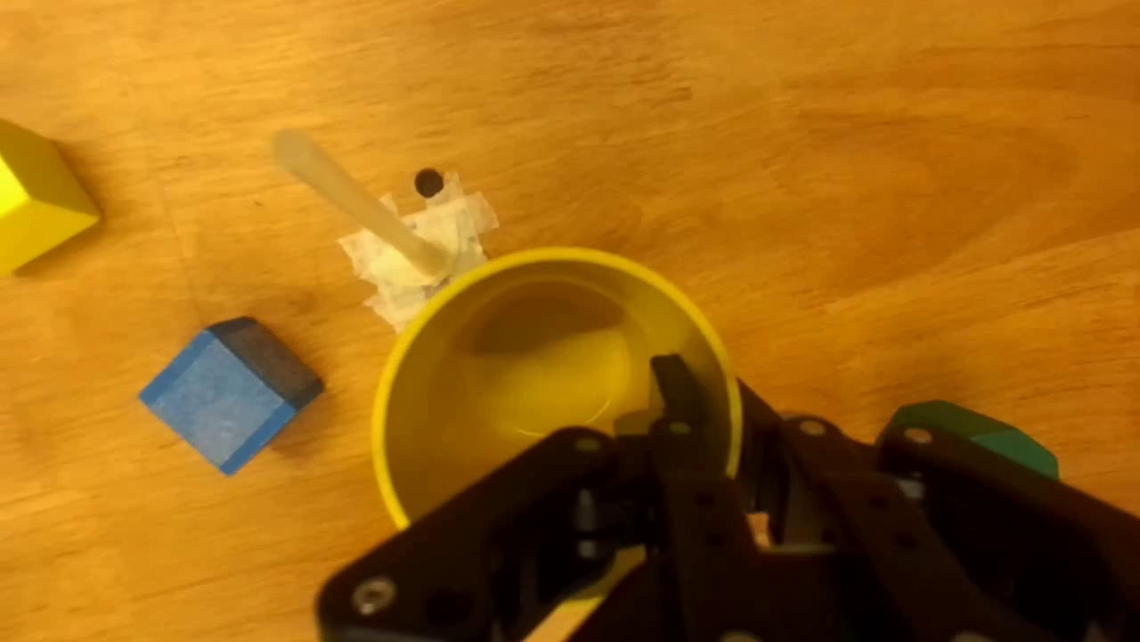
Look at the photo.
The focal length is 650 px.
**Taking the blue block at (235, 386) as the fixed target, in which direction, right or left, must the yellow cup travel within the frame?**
left

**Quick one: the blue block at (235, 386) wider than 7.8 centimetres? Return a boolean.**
false

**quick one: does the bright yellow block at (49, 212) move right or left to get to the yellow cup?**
right

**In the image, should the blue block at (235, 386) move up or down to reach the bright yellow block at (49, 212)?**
up

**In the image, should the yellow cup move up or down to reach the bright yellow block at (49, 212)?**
up

